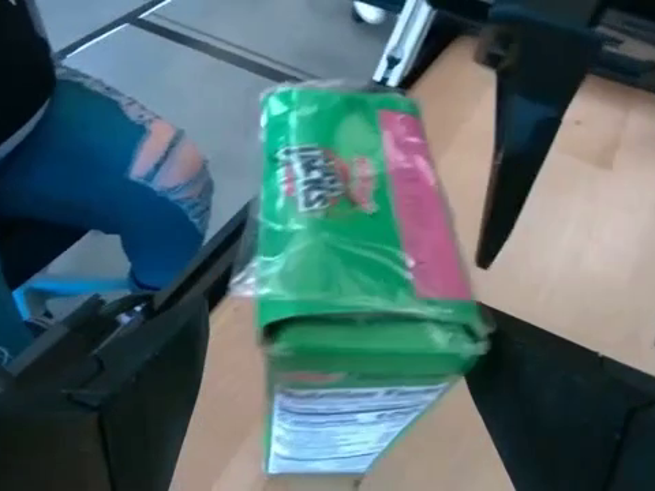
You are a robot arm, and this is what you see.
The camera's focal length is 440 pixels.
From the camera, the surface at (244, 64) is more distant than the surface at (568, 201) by 1.500 m.
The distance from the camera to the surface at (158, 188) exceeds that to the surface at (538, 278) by 0.389 m.
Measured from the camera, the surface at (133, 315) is 0.195 m away.
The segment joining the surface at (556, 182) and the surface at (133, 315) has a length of 0.256 m.
